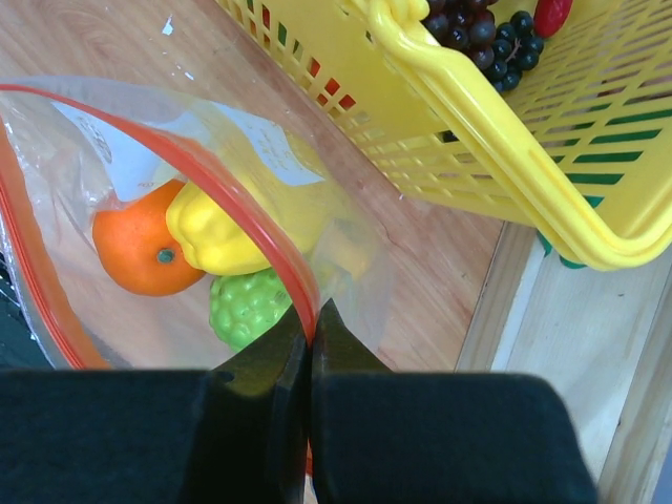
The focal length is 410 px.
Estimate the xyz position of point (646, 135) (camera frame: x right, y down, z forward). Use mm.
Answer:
(162, -58, 208)

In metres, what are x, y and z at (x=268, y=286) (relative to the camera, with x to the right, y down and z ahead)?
(-0.037, 0.021, 0.236)

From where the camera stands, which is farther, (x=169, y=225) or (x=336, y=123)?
(x=336, y=123)

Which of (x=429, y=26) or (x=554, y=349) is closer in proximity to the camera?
(x=429, y=26)

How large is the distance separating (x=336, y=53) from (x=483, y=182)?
10.8 centimetres

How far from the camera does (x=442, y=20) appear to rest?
0.317 m

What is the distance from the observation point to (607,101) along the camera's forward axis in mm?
258

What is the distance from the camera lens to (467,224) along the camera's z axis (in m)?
0.414

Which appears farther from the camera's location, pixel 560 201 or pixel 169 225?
pixel 169 225

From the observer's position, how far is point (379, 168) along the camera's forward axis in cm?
37.0

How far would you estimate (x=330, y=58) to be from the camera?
24.1cm

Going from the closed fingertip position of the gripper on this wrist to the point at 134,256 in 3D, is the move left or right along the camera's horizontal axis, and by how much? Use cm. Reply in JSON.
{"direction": "left", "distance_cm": 10.5}

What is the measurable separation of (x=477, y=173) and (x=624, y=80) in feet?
0.456

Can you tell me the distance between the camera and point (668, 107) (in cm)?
21.1

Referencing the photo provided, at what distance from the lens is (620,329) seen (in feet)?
1.505

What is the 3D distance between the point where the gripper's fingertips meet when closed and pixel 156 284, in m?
0.132

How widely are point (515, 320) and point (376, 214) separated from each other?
16.1 centimetres

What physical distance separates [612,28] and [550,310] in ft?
0.877

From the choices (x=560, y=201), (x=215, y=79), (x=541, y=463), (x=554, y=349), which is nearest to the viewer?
(x=541, y=463)

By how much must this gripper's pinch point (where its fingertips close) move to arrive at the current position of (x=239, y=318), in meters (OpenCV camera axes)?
(-0.048, 0.021, 0.090)

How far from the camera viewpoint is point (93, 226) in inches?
8.90

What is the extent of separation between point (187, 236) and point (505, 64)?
0.316m

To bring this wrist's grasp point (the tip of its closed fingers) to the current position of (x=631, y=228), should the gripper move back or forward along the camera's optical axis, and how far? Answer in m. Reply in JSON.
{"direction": "forward", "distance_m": 0.025}

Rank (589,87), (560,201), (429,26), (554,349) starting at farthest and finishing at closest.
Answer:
(554,349) > (429,26) > (589,87) > (560,201)

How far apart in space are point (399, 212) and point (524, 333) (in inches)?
7.46

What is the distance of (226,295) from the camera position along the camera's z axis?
243 mm

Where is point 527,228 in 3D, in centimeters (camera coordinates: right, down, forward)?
(18.5, -2.0, 38.6)
